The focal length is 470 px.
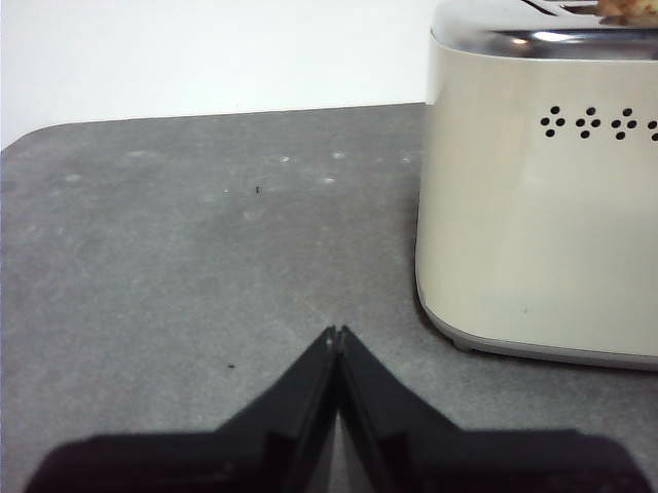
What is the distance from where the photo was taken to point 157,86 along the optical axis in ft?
2.31

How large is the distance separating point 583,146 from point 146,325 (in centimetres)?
27.9

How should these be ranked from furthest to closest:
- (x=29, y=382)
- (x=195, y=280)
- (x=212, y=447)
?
(x=195, y=280) > (x=29, y=382) > (x=212, y=447)

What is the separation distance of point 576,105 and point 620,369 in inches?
6.49

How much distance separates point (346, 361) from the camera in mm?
106

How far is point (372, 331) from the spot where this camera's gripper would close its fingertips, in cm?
17.4

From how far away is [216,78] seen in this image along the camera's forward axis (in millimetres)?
701

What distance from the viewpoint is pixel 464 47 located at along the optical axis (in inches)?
7.67

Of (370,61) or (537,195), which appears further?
(370,61)

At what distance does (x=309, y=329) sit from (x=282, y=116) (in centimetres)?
46.8

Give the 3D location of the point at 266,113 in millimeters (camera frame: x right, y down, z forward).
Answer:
(-107, -204, 713)

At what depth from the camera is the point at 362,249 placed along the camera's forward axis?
386 millimetres

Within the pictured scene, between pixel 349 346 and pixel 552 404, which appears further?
pixel 552 404

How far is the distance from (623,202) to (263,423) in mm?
188

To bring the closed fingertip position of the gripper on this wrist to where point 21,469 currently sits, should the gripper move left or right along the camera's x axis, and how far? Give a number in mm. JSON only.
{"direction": "left", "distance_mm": 156}

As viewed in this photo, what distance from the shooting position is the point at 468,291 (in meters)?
0.25

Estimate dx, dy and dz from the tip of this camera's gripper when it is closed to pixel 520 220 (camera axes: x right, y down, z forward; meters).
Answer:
(0.085, -0.039, 0.084)

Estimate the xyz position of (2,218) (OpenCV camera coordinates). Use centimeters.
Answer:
(-32.9, -2.9, 46.1)

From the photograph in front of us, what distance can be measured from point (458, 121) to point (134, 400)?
0.747 feet

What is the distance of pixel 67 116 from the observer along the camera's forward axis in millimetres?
720

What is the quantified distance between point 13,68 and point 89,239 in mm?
440

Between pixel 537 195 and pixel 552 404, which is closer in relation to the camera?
pixel 537 195

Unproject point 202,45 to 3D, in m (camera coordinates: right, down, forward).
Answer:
(-0.194, -0.291, 0.676)

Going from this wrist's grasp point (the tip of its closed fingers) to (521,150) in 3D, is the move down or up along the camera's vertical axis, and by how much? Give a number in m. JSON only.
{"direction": "up", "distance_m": 0.068}

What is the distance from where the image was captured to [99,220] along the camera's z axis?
0.45m

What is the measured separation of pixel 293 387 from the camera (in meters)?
0.09

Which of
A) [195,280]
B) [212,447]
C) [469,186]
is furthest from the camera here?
[195,280]
